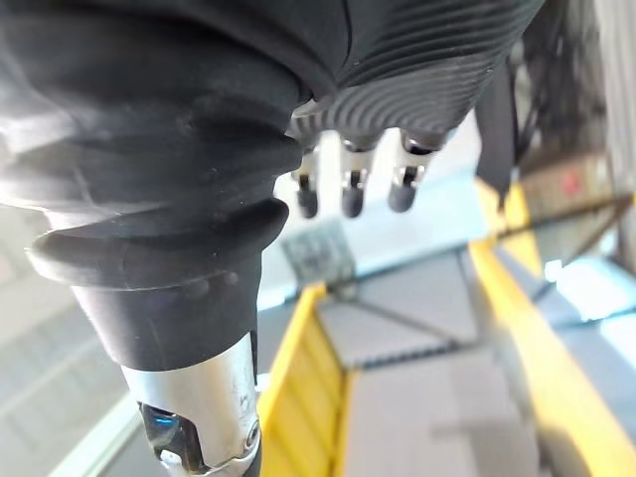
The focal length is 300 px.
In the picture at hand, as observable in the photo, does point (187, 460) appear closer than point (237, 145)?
No

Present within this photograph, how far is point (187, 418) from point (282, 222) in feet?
0.22

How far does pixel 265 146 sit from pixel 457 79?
0.05m

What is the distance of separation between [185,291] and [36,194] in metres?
0.03

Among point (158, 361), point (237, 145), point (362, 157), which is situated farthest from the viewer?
point (362, 157)

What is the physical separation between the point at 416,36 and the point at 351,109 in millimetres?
27

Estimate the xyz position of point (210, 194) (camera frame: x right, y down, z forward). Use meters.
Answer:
(-0.020, -0.011, 0.061)

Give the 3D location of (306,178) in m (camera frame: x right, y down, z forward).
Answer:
(-0.002, -0.041, 0.169)

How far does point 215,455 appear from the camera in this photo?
0.322 feet

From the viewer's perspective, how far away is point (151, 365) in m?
0.08

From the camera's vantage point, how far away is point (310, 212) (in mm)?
202

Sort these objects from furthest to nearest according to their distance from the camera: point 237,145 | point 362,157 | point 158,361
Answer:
point 362,157, point 158,361, point 237,145

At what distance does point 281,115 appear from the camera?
0.205 feet

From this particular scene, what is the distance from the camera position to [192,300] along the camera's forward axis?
2.92 inches

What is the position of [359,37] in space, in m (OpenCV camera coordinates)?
(0.010, -0.041, 0.058)

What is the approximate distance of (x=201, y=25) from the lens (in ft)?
0.13

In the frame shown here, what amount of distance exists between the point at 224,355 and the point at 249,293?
0.02 m

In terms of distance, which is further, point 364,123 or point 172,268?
point 364,123

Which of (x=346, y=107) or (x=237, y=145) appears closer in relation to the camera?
(x=237, y=145)

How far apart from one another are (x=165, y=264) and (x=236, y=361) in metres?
0.05

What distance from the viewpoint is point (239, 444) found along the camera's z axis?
101 mm

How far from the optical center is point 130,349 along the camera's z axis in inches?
3.02

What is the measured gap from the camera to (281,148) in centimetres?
6.7
